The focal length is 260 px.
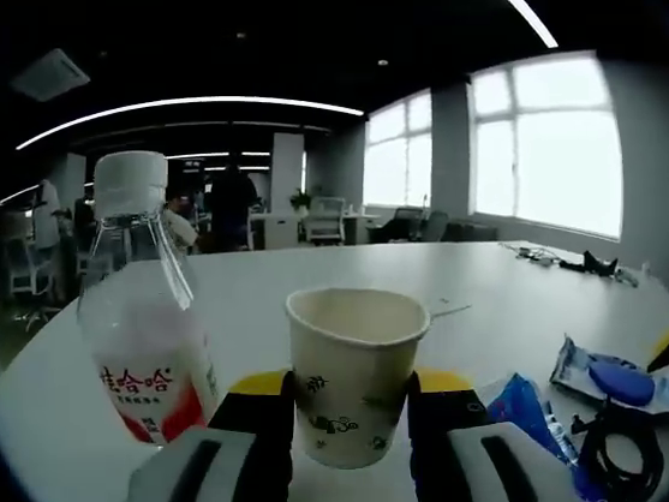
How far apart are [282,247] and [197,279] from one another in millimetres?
2520

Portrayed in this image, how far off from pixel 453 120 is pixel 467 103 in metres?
0.309

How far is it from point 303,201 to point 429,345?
3322 mm

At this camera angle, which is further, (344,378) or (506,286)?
(506,286)

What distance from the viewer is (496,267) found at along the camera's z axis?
26.07 inches

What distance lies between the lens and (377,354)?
7.7 cm

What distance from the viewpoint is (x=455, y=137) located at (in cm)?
259.8

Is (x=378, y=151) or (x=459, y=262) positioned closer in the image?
(x=459, y=262)

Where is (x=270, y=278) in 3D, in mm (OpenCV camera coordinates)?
(-134, 56, 524)

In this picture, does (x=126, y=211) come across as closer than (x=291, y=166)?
Yes

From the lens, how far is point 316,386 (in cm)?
8.4

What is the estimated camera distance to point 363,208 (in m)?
3.622

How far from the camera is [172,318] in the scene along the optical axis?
0.238ft

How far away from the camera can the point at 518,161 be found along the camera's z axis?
1939mm

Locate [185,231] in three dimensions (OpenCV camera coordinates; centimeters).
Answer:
(-126.2, -18.1, 189.2)

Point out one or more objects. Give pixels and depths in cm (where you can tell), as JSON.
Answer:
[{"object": "clear water bottle", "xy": [147, 340]}, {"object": "paper cup", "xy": [354, 375], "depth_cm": 7.7}, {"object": "white table", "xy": [437, 292], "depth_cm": 45.0}, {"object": "coiled cable", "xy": [617, 442]}]

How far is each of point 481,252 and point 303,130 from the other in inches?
217.20

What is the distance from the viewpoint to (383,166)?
4036 mm
